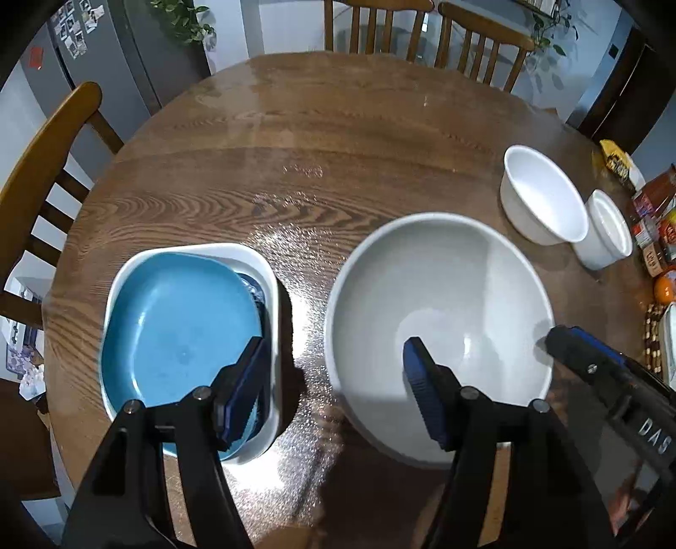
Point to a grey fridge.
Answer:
[110, 63]

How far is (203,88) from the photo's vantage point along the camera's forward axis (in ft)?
0.99

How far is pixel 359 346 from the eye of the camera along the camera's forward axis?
0.13 m

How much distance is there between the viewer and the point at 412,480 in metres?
0.13

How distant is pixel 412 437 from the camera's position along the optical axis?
110 millimetres

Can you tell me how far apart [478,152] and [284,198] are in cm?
22.8

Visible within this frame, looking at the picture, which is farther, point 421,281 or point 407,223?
point 421,281

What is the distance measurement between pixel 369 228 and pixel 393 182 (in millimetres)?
58

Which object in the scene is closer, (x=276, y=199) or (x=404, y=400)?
(x=404, y=400)

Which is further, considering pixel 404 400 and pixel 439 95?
pixel 439 95

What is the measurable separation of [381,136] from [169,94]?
1071 millimetres

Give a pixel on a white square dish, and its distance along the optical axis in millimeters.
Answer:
(267, 272), 153 millimeters

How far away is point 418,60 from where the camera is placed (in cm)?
75.6

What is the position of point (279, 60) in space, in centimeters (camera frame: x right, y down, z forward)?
(-10.7, -39.0, 33.8)

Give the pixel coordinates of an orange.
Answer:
(664, 289)

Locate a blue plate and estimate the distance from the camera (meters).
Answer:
[178,325], 0.150 meters

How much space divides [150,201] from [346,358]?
0.808ft

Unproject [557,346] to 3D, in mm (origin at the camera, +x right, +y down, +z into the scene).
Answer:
(123, 40, 104)

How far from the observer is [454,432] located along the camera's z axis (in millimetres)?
61

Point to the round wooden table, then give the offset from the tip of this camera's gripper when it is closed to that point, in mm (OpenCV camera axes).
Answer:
(321, 139), offset (-18, -174, 108)

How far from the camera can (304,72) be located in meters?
0.31

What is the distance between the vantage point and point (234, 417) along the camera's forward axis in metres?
0.07

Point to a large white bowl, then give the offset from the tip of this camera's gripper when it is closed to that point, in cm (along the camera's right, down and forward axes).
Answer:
(440, 304), offset (6.8, -1.6, 3.4)
